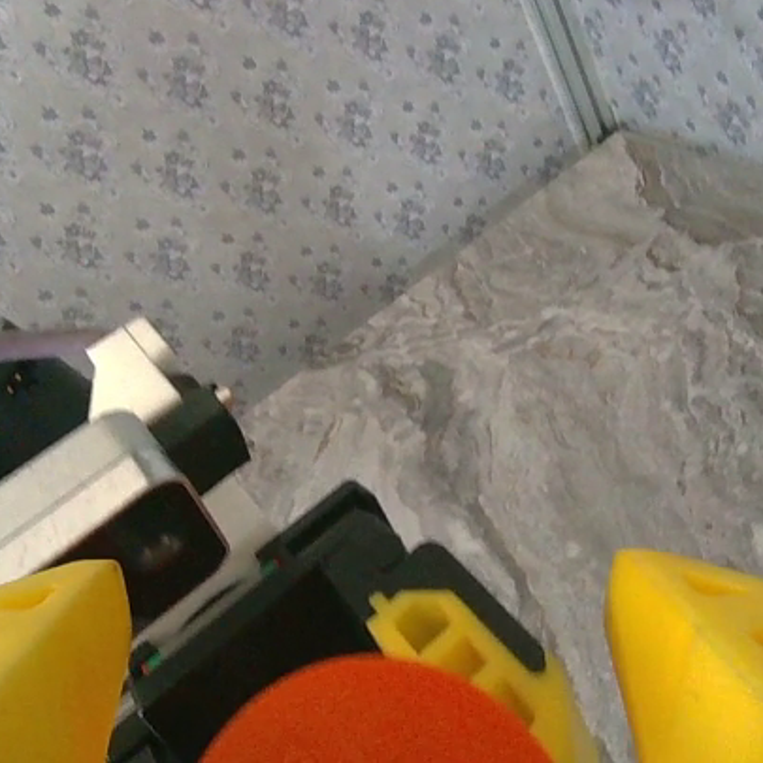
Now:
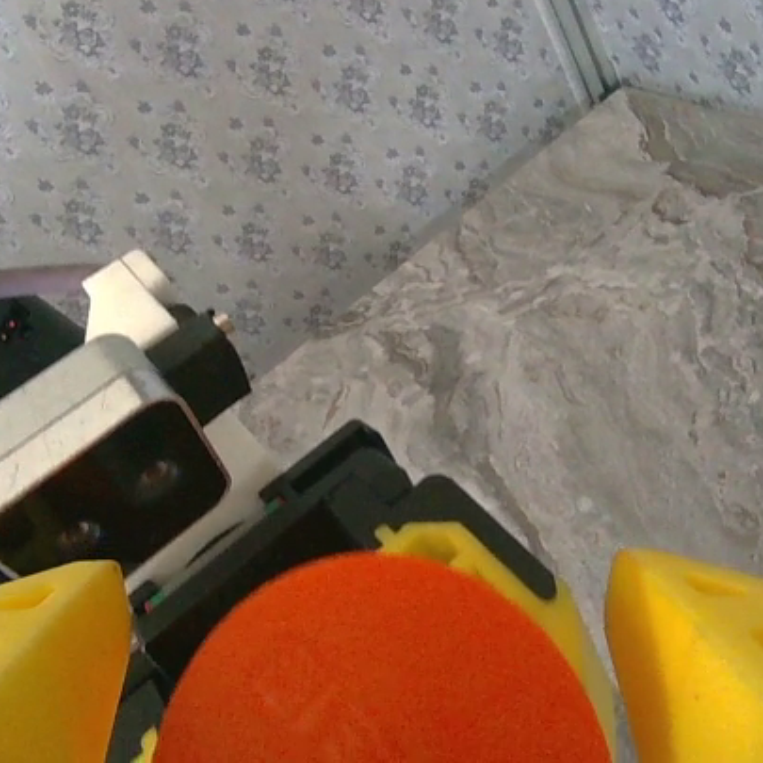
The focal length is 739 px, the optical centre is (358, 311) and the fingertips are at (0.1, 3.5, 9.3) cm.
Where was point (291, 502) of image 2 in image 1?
[286, 564]
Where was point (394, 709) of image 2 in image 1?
out of view
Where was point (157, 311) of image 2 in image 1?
[160, 384]
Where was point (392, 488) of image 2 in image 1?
[386, 554]
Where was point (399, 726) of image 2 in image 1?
out of view
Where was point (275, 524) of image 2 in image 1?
[272, 588]
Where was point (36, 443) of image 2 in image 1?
[44, 524]
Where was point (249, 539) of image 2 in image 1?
[247, 603]
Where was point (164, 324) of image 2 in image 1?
[168, 398]
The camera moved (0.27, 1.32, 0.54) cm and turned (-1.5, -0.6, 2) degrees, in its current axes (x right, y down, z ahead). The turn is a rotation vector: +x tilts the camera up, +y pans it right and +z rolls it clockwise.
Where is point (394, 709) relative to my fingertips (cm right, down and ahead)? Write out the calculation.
Match in image 1: out of view, so can't triangulate
Depth ≈ 7.6 cm
Right of the camera = (x - centre x) · depth / focal length = (394 - 358) · 7.6 / 739 = 0.4 cm
Down from the camera = (y - centre y) · depth / focal length = (709 - 311) · 7.6 / 739 = 4.1 cm
Offset = (right, down, depth) - fingertips = (0.4, 4.1, 7.6) - (0.1, 3.5, 9.3) = (0.3, 0.6, -1.7) cm
Between the fingers? yes
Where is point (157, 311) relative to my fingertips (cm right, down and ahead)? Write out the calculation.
Match in image 1: (160, 384)
Lens distortion: small
With the camera's turn undone = (160, 384) rotated by (1.5, 0.6, -2) degrees = (171, 371)
Shift in y = 371 - 311 = 60 px
Pixels from centre = 371 - 311 = 60 px
Depth = (focal length · move down - pixels from centre · move ahead) / shift = (739 · 1.32 - 60 · 0.54) / 60 = (975.48 - 32.4) / 60 = 943.08 / 60 = 15.7 cm
Right of the camera = (x - centre x) · depth / focal length = (157 - 358) · 15.7 / 739 = -4.3 cm
Down from the camera = (y - centre y) · depth / focal length = (311 - 311) · 15.7 / 739 = 0.0 cm
Offset = (right, down, depth) - fingertips = (-4.3, 0.0, 15.7) - (0.1, 3.5, 9.3) = (-4.4, -3.5, 6.4) cm
Between the fingers? no
